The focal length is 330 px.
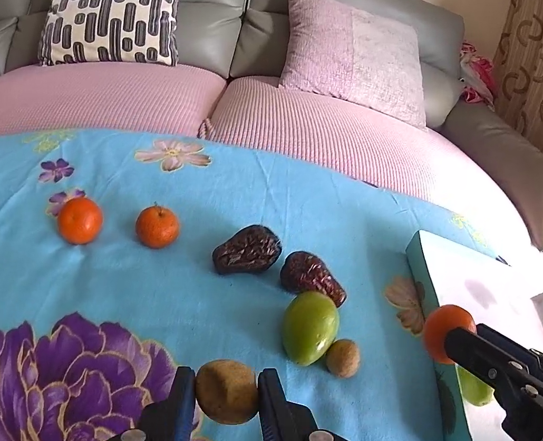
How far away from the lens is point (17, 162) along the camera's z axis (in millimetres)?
286

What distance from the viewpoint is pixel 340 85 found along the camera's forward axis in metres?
0.733

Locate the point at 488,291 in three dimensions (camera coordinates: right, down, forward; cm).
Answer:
(27.4, 6.9, 33.1)

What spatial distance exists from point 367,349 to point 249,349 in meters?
0.093

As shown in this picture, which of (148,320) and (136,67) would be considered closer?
(148,320)

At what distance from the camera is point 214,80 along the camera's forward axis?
2.658 ft

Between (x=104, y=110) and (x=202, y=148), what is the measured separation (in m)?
0.216

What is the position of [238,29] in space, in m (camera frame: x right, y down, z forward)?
(-0.076, -0.595, 0.870)

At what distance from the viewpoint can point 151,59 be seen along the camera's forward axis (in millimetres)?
705

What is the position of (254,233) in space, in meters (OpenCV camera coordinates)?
(-0.013, 0.010, 0.252)

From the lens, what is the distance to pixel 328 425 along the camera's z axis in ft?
0.545

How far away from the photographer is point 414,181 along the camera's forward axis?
1.700ft

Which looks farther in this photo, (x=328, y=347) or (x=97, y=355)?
(x=328, y=347)

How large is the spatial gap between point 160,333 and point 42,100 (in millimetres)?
533

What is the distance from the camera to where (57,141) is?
33.2 centimetres

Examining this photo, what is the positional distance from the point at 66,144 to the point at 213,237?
0.761ft

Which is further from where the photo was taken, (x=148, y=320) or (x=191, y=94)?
(x=191, y=94)

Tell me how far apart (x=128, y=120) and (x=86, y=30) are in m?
0.442

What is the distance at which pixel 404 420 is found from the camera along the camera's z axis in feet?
0.591

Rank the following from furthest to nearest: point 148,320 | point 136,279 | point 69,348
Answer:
point 136,279 → point 148,320 → point 69,348

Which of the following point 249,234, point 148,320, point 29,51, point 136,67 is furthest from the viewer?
point 29,51

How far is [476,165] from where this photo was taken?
0.738m

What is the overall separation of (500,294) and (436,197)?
0.714 feet
